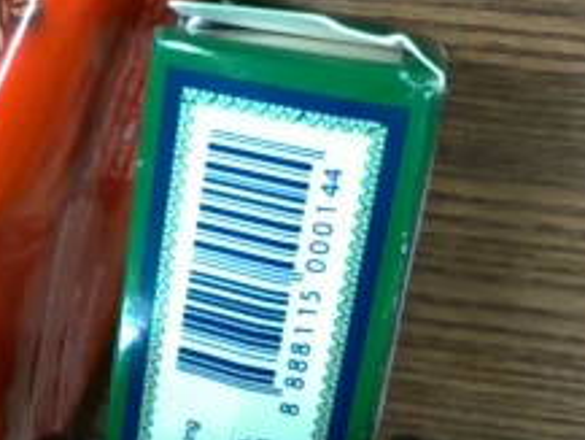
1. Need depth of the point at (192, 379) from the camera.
8.2 cm
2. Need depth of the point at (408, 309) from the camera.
11.3 cm
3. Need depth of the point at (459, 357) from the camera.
11.4 cm
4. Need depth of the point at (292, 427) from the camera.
8.3 cm
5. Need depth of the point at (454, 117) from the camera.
10.6 cm
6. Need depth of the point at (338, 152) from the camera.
7.4 cm
